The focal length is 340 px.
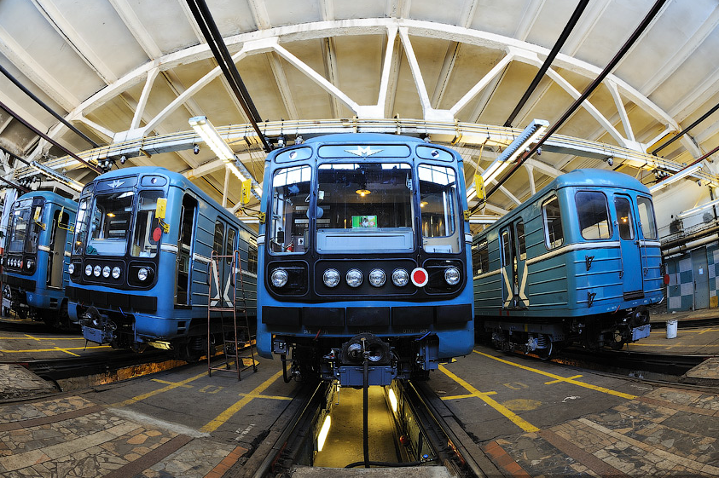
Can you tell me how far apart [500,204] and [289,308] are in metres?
18.6

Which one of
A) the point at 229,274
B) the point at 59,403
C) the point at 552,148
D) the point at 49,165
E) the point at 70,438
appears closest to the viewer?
the point at 70,438

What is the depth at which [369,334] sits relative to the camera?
3327mm

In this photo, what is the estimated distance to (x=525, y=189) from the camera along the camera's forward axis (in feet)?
57.4

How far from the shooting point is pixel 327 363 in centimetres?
358

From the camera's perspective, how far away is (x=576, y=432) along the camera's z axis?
10.2ft

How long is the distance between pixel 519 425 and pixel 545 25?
1107 cm

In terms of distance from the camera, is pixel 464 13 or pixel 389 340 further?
pixel 464 13

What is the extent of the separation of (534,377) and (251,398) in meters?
4.29

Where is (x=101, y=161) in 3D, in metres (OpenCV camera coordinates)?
(-7.48, -2.26, 9.90)

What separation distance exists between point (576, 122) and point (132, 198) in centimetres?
1412

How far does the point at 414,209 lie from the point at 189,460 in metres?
3.01

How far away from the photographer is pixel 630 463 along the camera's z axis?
8.18 feet

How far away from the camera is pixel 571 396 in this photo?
4.28 metres

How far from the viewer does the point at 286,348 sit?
3718 millimetres

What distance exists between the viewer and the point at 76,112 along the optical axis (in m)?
10.9

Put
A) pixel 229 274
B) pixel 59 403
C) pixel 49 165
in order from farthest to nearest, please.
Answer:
pixel 49 165, pixel 229 274, pixel 59 403

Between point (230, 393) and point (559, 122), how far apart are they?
7.85 meters

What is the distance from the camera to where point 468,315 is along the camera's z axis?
362 cm

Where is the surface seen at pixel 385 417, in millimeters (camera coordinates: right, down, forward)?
(438, 3068, 5948)

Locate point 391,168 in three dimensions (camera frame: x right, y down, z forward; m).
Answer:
(0.37, -0.81, 3.90)

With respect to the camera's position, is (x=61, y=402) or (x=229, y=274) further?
(x=229, y=274)
